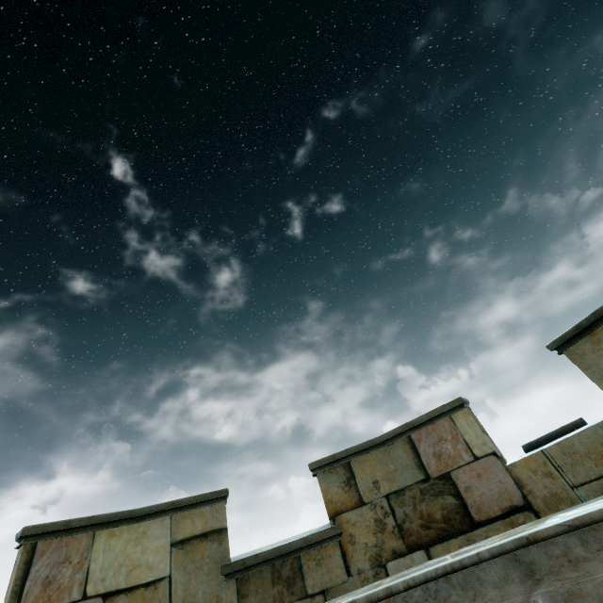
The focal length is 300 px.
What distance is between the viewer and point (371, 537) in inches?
149

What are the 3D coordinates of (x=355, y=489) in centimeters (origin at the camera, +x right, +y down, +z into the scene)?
(74, 257, 413)

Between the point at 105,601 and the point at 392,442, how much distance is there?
3714 millimetres

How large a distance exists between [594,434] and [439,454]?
163cm

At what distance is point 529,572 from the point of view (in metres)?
1.31

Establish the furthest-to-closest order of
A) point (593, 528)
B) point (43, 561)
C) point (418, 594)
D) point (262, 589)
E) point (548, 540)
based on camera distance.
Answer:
point (262, 589) → point (43, 561) → point (418, 594) → point (548, 540) → point (593, 528)

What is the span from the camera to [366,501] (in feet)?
13.2

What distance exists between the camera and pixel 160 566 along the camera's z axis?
3467 millimetres

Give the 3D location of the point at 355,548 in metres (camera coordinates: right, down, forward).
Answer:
(0.67, 3.07, 3.74)

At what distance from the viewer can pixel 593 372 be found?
10.9ft

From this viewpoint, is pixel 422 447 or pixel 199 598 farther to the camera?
pixel 422 447

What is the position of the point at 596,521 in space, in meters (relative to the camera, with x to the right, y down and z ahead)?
(1.20, 0.89, 1.22)

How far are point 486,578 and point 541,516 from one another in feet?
9.25

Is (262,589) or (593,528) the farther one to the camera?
(262,589)

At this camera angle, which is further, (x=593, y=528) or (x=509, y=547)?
(x=509, y=547)

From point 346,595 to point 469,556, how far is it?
2.58 m

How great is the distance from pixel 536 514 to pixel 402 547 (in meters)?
1.53

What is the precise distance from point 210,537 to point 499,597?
360 centimetres

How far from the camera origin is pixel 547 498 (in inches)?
130

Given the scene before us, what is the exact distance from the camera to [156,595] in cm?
329

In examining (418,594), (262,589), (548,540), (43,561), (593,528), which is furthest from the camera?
(262,589)

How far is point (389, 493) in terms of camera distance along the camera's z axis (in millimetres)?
4012

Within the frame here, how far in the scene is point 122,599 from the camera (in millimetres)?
3193
